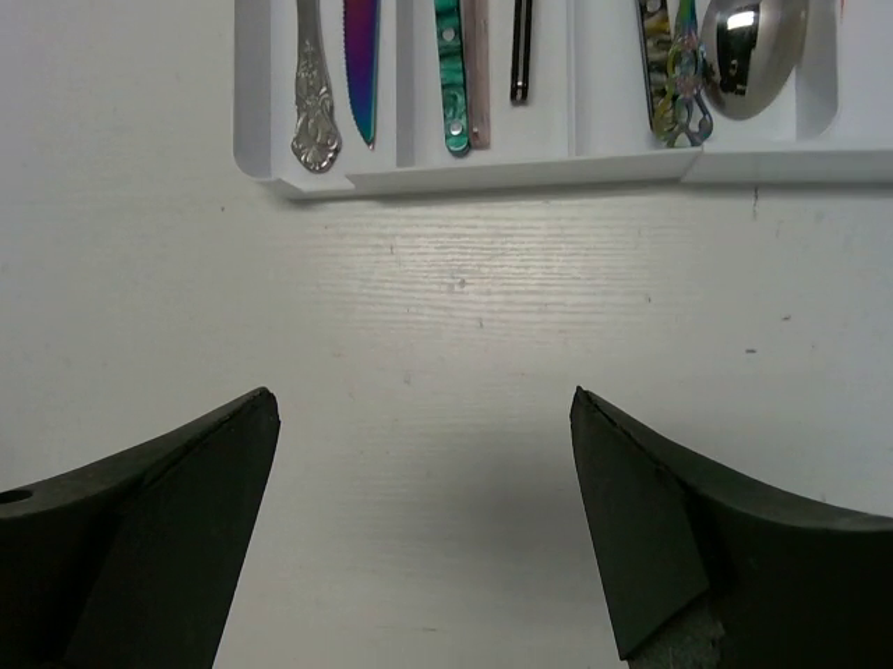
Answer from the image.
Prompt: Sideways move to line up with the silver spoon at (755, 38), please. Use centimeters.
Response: Close to 14.3 cm right.

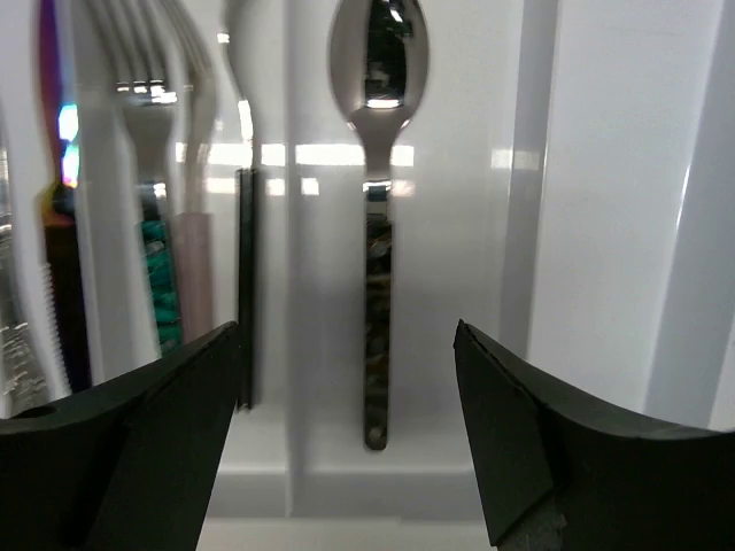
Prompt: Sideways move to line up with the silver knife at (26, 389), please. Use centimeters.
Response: Close to 15.9 cm left.

